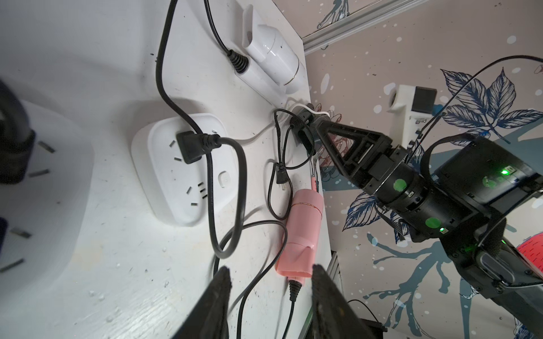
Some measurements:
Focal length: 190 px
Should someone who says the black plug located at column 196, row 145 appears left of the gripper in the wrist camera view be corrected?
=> no
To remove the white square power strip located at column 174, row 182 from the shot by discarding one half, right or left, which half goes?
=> left
